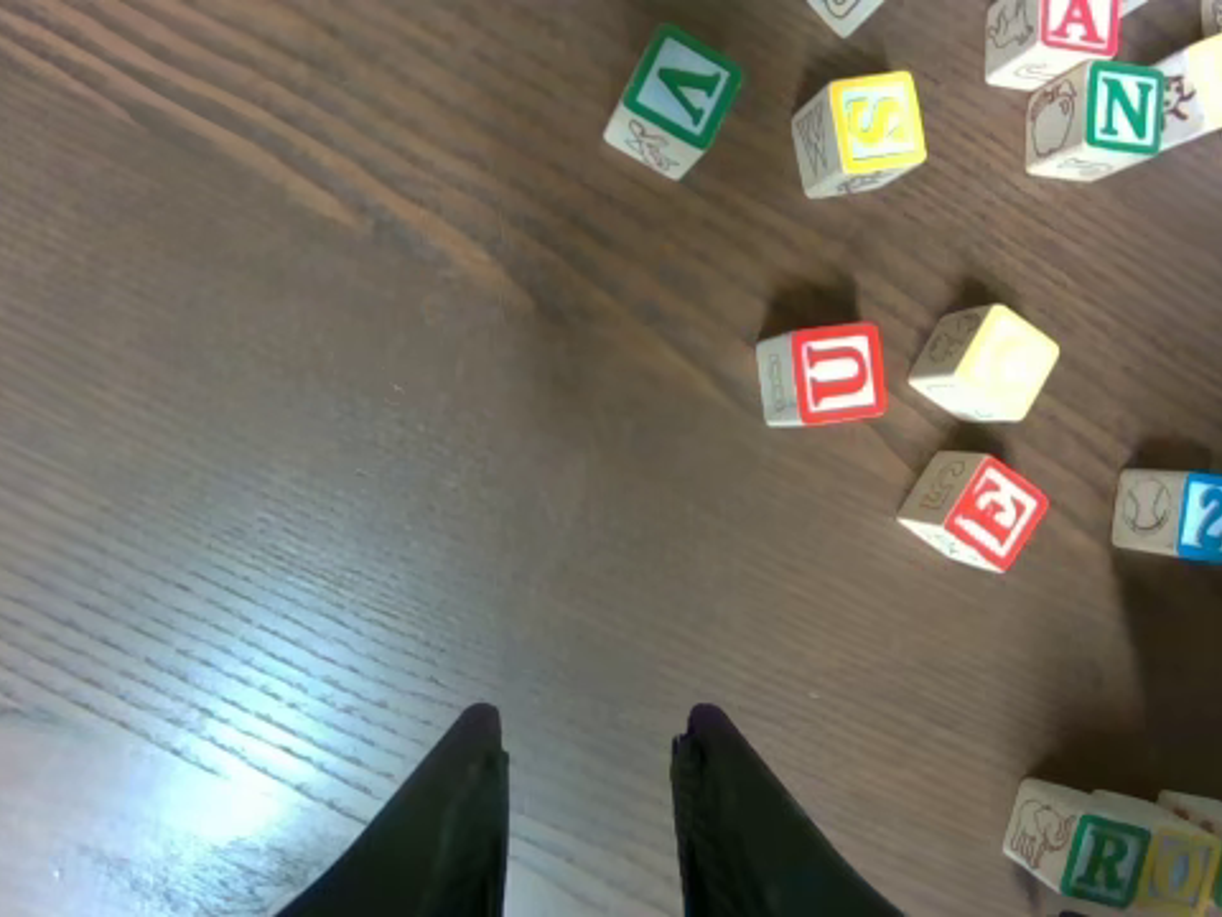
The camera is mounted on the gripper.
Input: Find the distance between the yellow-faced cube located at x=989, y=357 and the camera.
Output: 0.272 meters.
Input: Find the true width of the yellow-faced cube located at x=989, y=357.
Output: 0.039 meters.
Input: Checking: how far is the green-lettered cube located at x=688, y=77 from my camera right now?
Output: 0.253 meters.
